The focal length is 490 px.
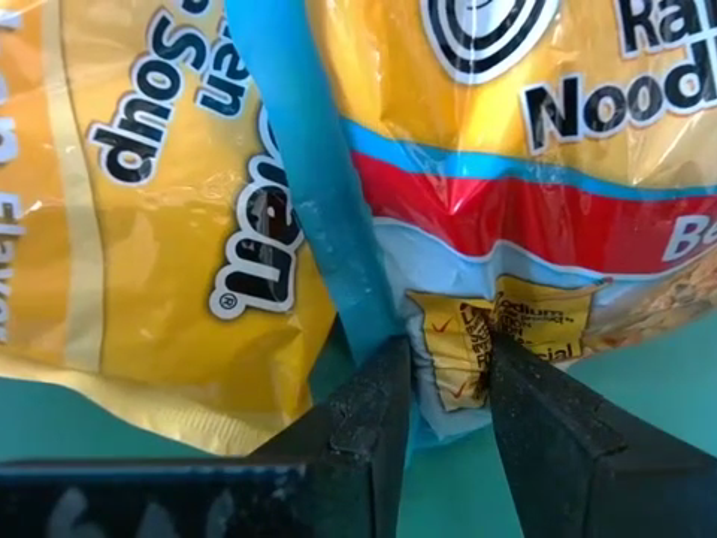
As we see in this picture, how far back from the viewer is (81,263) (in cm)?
8.4

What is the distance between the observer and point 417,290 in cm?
8.8

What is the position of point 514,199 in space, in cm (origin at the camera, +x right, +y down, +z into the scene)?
(2.7, -1.2, 8.0)

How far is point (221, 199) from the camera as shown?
0.272 feet

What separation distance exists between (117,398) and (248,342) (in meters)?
0.03

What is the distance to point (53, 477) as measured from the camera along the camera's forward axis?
1.46 inches

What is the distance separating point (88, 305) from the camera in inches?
3.38

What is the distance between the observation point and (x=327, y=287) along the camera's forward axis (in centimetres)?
8.8

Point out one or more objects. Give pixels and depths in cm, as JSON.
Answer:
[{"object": "yellow chicken packet", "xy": [117, 224], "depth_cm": 8.3}]

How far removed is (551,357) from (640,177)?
42mm

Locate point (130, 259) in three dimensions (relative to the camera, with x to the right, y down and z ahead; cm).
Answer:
(-3.8, -0.2, 8.4)

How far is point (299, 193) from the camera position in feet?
0.26

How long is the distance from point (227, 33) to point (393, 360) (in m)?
0.06

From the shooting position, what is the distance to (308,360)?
3.61 inches

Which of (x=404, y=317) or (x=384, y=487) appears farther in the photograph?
(x=404, y=317)
